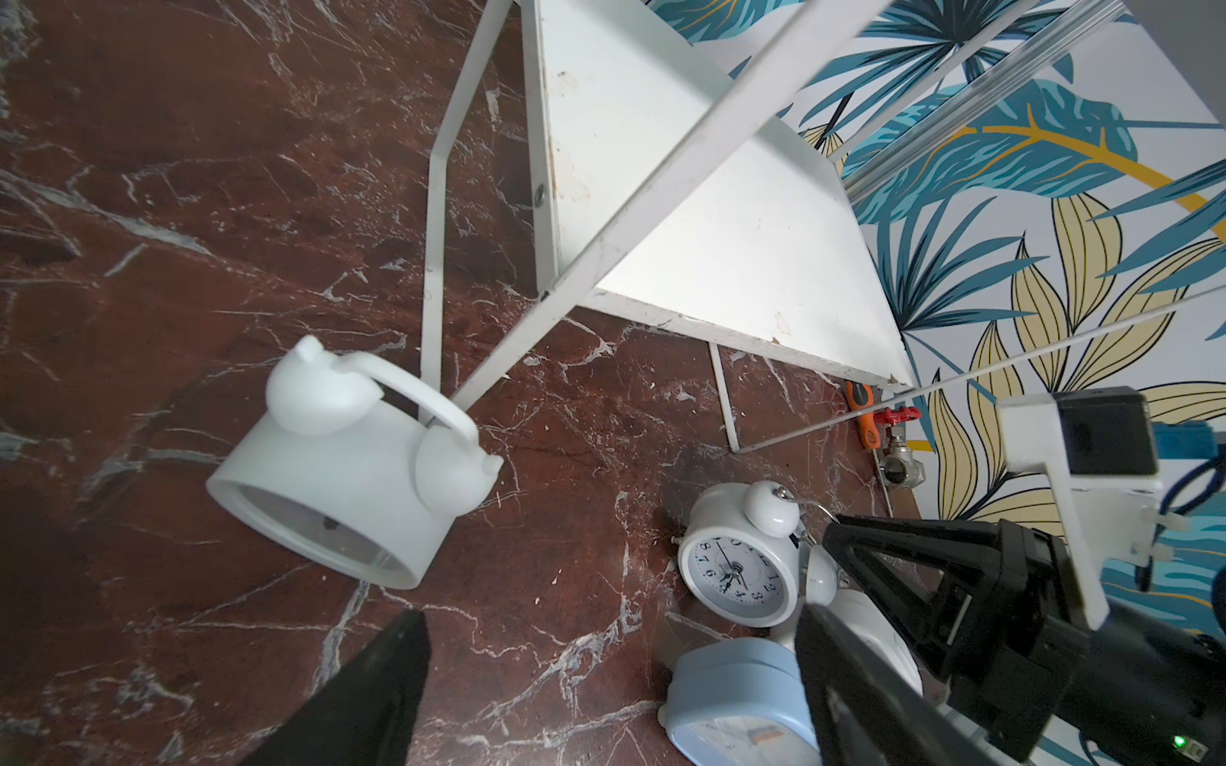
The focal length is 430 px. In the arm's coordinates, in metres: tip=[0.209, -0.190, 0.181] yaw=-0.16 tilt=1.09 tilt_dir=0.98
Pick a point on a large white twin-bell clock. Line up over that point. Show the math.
Large white twin-bell clock: pixel (338, 497)
Spot straight below the gripper: (400, 619)
Offset right in the picture ≈ -0.050 m
Offset up in the picture ≈ 0.034 m
Picture right, in the arm's axes = (cos(yaw), sin(yaw)) = (cos(-0.16), sin(-0.16)) = (0.987, -0.159)
Picture up, in the arm's axes = (-sin(yaw), cos(yaw)) = (0.159, 0.987)
Move = offset right · picture right + offset up · picture up = -0.050 · (0.987, -0.159) + 0.034 · (0.159, 0.987) = (-0.044, 0.042) m
Goal = tip + move = (0.209, -0.190) + (-0.044, 0.042) = (0.165, -0.148) m
Length of the move = √((-0.044)² + 0.042²) = 0.061 m
Lined up already (within 0.02 m)? 0.061 ≥ 0.02, so no
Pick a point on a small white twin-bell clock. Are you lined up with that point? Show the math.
Small white twin-bell clock: pixel (730, 574)
Spot straight below the gripper: (400, 619)
Offset right in the picture ≈ 0.208 m
Offset up in the picture ≈ 0.025 m
Picture right, in the arm's axes = (cos(yaw), sin(yaw)) = (cos(-0.16), sin(-0.16)) = (0.987, -0.159)
Picture up, in the arm's axes = (-sin(yaw), cos(yaw)) = (0.159, 0.987)
Move = offset right · picture right + offset up · picture up = 0.208 · (0.987, -0.159) + 0.025 · (0.159, 0.987) = (0.209, -0.008) m
Goal = tip + move = (0.209, -0.190) + (0.209, -0.008) = (0.418, -0.198) m
Length of the move = √(0.209² + (-0.008)²) = 0.209 m
Lined up (within 0.02 m)? 0.209 ≥ 0.02, so no
